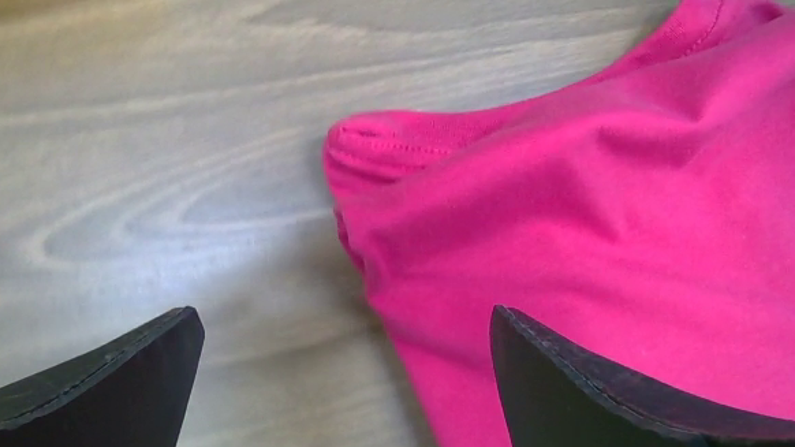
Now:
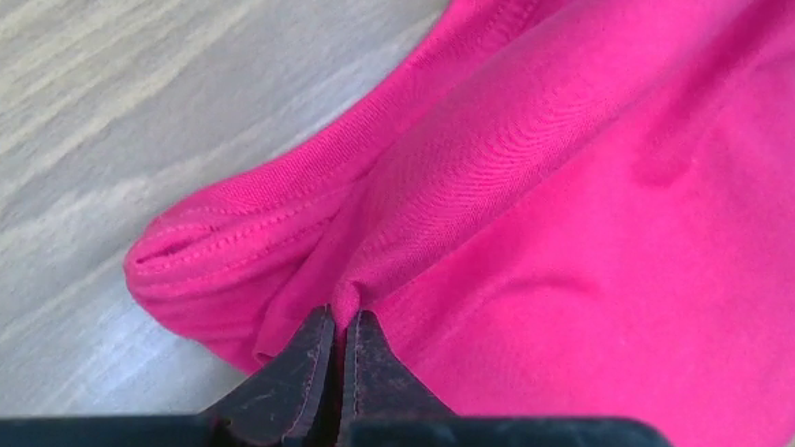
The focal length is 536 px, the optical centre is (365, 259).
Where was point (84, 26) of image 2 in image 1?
out of view
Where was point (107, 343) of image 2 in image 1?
[290, 130]
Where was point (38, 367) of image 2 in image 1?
[239, 123]
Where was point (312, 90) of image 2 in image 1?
[503, 24]
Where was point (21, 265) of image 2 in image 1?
[260, 51]
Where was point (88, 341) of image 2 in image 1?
[279, 122]
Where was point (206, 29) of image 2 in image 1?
out of view
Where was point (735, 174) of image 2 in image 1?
out of view
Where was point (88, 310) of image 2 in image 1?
[288, 101]
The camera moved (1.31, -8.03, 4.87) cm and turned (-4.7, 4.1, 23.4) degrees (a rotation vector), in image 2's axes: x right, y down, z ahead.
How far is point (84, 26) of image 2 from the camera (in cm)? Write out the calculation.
Same point in image 1: out of view, so can't triangulate
Depth ≈ 17.1 cm
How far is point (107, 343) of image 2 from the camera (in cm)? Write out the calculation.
Same point in image 1: (290, 130)
Lens distortion: small
Without the rotation = (290, 130) rotated by (4.7, -4.1, -23.4) degrees = (193, 131)
Parallax in y = 131 - 343 = -212 px
Pixels from centre = 131 - 259 = -128 px
Depth = (focal length · move down - pixels from centre · move ahead) / parallax = (536 · (-8.03) - (-128) · 4.87) / (-212) = (-4304.08 - (-623.36)) / (-212) = -3680.72 / (-212) = 17.4 cm
